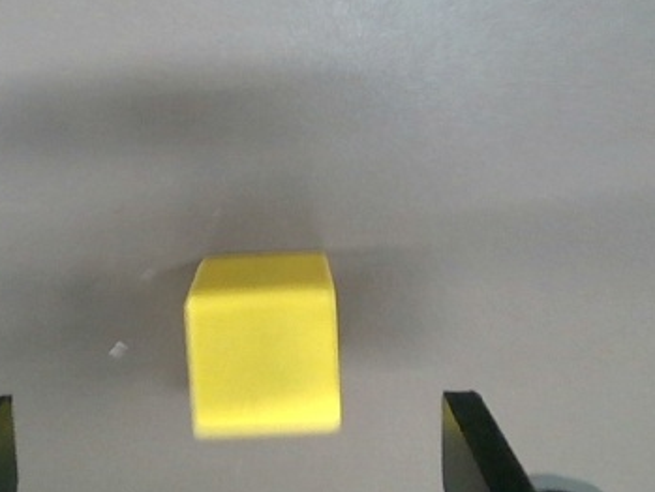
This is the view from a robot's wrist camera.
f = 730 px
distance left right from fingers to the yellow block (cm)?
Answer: 0.7 right
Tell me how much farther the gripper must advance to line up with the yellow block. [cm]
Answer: 5.8
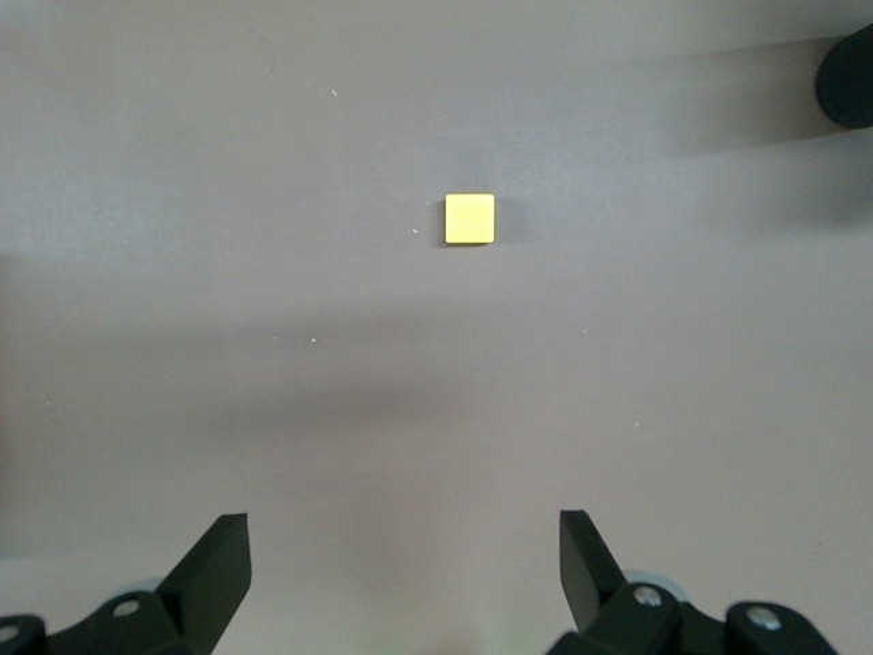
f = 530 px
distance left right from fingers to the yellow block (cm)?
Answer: 4.4 right
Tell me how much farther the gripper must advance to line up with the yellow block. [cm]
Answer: 40.5
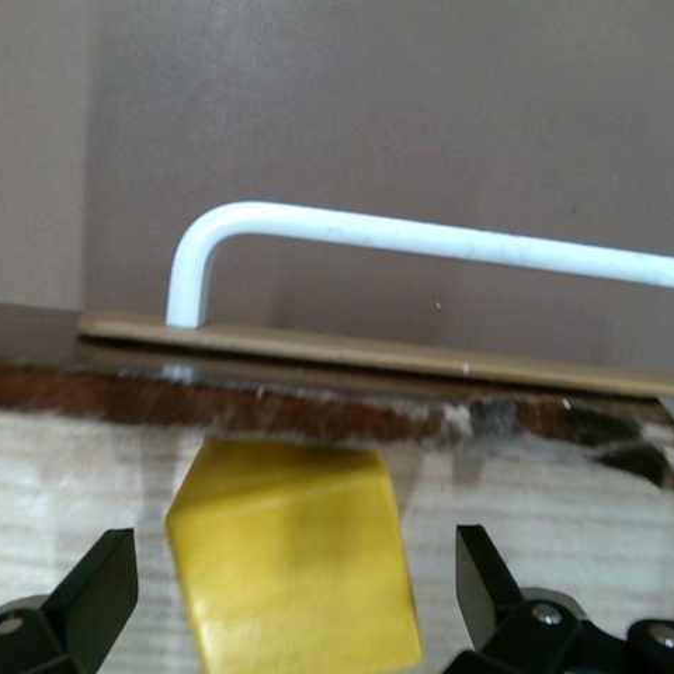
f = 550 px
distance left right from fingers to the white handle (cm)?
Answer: 0.6 left
